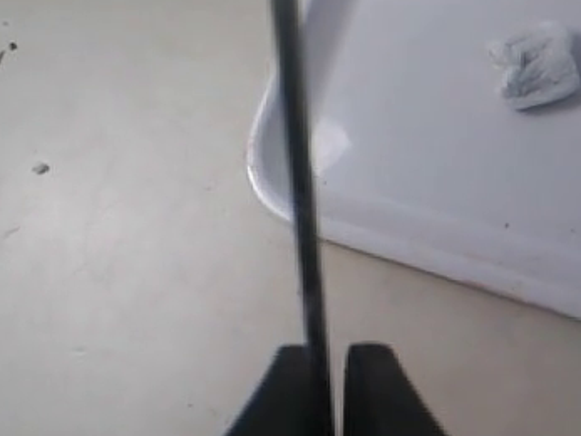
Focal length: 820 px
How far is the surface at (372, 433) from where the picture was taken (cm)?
It's about 9.1 centimetres away.

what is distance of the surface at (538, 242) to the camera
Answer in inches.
Looks like 9.4 inches.

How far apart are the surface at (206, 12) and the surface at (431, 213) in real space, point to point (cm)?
Best guess: 12.5 centimetres.

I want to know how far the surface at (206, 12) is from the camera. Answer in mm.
Looks like 317 millimetres.

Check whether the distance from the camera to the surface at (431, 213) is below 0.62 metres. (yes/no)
yes

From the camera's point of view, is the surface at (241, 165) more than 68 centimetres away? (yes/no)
no

